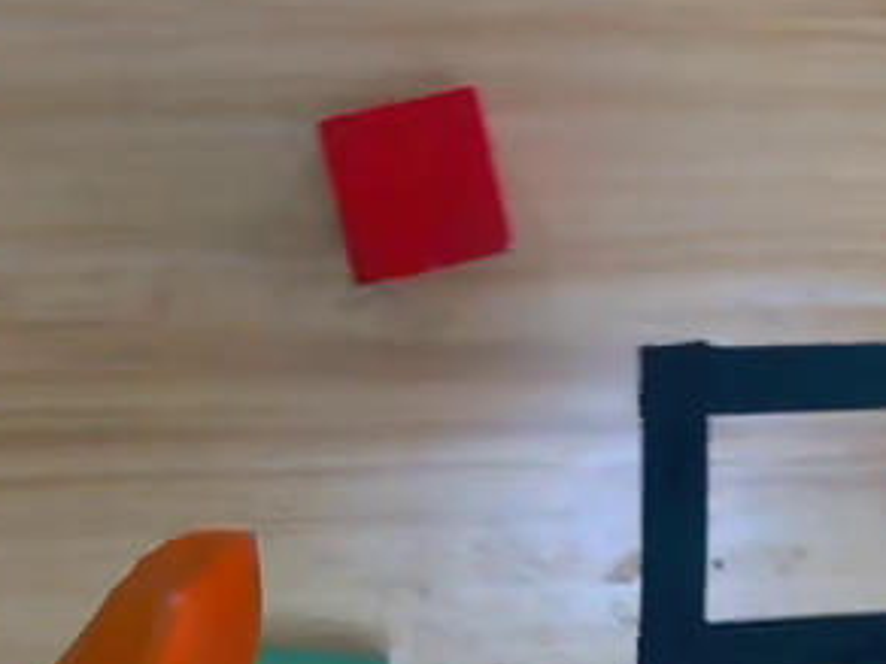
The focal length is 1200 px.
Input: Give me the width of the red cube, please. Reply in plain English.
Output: Somewhere near 38 millimetres.
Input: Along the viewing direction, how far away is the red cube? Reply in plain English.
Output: It's about 285 millimetres away.
